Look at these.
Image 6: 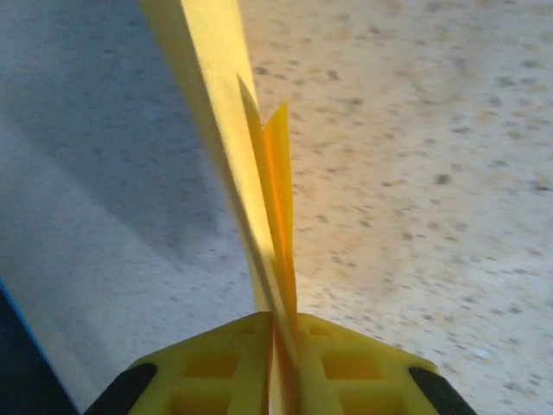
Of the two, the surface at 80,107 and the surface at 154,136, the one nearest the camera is the surface at 154,136.
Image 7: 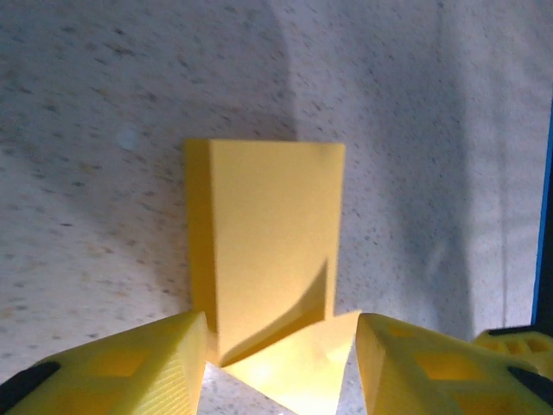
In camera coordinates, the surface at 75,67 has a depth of 0.117 meters.
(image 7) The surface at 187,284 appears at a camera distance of 0.152 meters.
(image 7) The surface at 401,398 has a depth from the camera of 0.061 meters.
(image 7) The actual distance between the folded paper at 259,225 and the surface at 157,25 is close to 0.091 meters.
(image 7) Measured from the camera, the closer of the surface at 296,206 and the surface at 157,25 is the surface at 157,25.
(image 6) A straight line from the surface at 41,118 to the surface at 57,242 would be 0.118 meters long.
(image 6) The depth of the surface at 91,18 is 0.170 meters.
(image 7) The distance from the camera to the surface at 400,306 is 0.276 meters.
